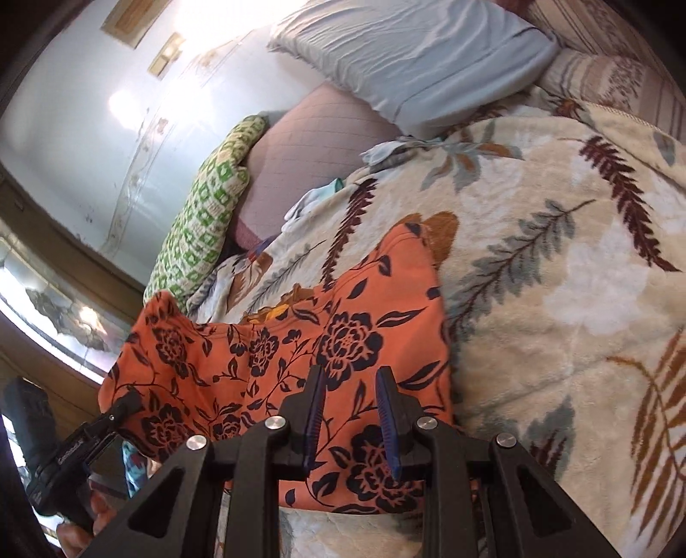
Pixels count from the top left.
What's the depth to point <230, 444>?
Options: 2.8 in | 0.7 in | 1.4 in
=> 2.8 in
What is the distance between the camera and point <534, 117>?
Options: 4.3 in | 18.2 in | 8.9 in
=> 8.9 in
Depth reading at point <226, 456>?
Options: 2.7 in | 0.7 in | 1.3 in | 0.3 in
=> 2.7 in
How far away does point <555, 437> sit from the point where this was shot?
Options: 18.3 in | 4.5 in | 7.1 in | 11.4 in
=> 4.5 in
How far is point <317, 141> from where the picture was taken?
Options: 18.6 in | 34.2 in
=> 18.6 in
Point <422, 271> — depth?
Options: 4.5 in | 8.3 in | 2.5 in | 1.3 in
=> 8.3 in
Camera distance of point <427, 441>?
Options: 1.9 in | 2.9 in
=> 2.9 in
